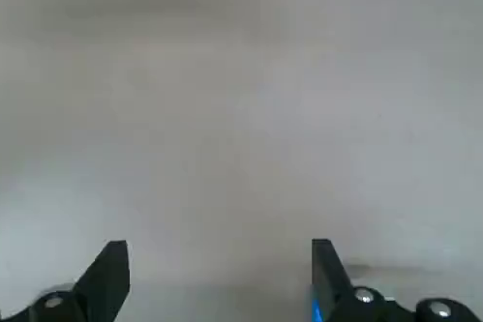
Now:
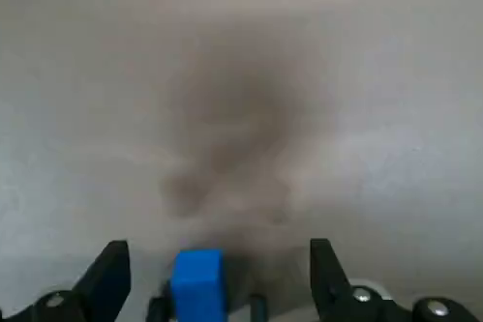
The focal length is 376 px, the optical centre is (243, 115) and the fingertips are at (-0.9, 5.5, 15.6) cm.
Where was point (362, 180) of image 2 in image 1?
[438, 250]
